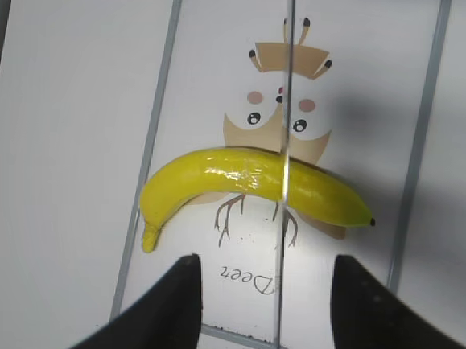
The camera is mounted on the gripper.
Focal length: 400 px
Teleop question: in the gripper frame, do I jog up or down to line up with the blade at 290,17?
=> up
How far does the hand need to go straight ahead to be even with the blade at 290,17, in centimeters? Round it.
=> about 24 cm
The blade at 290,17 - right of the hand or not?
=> yes
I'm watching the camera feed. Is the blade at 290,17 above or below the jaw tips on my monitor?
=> above
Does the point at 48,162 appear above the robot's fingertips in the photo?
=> yes
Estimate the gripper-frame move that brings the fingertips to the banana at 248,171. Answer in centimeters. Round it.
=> 1 cm to the left / 2 cm down / 17 cm forward
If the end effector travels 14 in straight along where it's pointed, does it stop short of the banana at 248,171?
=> no
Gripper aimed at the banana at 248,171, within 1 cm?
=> no
